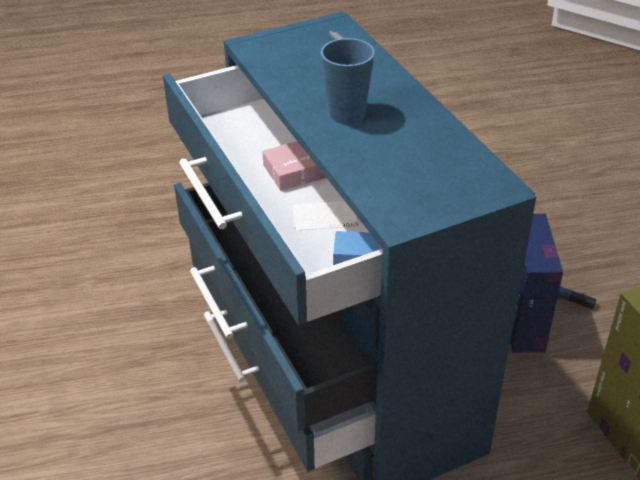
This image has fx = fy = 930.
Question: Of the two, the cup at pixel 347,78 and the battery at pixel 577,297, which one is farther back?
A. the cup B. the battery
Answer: B.

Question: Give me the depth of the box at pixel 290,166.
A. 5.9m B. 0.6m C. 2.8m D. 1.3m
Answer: D.

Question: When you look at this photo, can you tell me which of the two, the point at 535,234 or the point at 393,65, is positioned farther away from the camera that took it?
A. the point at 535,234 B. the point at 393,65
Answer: A.

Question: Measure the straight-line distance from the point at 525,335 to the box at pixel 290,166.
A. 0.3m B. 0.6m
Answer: B.

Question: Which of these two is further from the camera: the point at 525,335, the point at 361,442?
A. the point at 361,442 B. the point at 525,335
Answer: B.

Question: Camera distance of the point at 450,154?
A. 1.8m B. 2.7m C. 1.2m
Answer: C.

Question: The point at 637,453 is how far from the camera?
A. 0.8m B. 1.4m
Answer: B.

